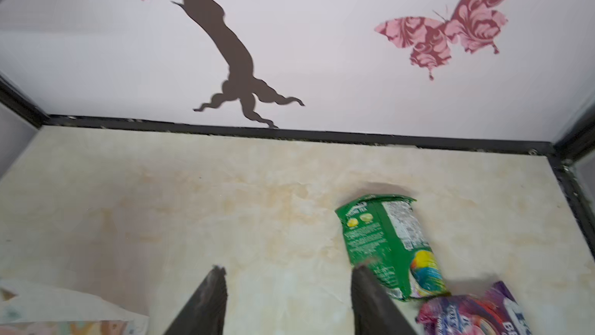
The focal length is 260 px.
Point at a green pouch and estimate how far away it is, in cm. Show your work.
Pixel: (387, 244)
Edges: (351, 263), (424, 237)
Apparent size = √((424 − 351)² + (263 − 237)²) = 77 px
True size ≈ 11.4 cm
Depth = focal length × true size ÷ apparent size = 260 × 11.4 ÷ 77 = 38.5 cm
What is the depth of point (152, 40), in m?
0.47
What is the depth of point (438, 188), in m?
0.45
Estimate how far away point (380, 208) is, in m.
0.41
